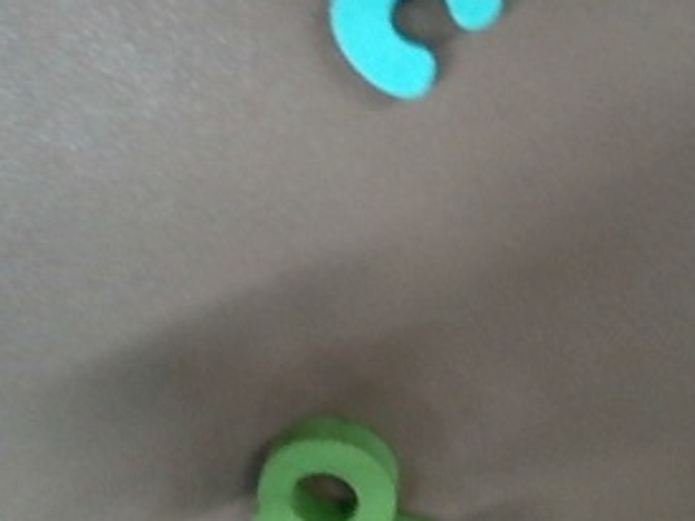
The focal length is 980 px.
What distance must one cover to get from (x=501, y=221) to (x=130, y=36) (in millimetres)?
67

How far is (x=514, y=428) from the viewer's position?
0.563 feet

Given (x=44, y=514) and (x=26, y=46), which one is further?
(x=44, y=514)

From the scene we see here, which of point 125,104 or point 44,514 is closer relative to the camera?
point 125,104

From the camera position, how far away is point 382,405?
6.78 inches

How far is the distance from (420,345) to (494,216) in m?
0.026

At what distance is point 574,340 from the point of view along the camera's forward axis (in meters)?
0.166

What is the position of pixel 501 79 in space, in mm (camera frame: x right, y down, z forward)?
(25, -29, 154)

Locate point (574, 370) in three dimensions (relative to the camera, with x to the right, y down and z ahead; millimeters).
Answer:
(39, 19, 168)

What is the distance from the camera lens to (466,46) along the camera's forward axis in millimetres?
153

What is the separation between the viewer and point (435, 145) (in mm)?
158

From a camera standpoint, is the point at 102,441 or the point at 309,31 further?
the point at 102,441

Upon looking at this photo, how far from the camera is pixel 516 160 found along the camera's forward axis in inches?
6.21

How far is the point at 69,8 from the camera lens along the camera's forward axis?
0.156m

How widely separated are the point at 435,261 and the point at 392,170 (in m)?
0.017

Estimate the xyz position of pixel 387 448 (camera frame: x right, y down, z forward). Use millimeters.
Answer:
(7, 33, 173)

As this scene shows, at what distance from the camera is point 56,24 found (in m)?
0.157

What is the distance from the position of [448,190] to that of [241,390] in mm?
51

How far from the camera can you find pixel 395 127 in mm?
158

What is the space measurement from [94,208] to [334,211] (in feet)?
0.132

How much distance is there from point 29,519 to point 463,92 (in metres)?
0.111
